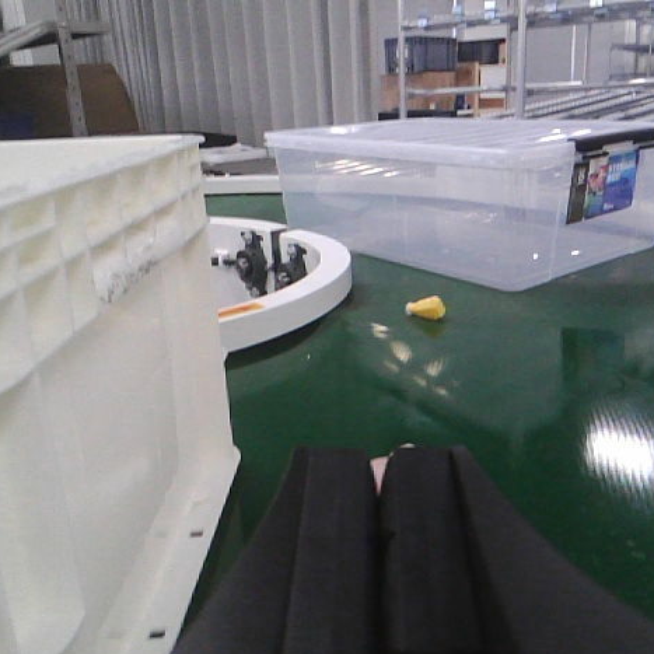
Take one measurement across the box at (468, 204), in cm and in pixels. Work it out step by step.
True span ≈ 57.6 cm
Endpoints: (286, 204), (649, 204)
Span in pixels = 649 − 286 = 363 px
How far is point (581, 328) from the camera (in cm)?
71.0
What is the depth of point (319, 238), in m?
1.002
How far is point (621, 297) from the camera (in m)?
0.798
